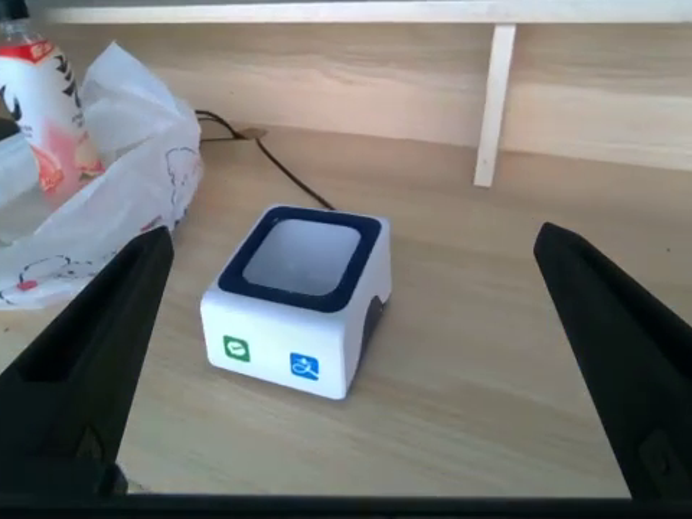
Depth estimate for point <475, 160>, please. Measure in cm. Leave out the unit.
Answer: 56.2
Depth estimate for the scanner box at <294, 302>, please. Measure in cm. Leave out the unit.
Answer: 27.9
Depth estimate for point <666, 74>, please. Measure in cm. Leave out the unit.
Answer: 47.4
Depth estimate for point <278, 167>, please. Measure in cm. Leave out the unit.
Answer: 57.7
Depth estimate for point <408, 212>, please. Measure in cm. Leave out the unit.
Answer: 47.7
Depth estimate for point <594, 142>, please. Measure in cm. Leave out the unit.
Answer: 53.5
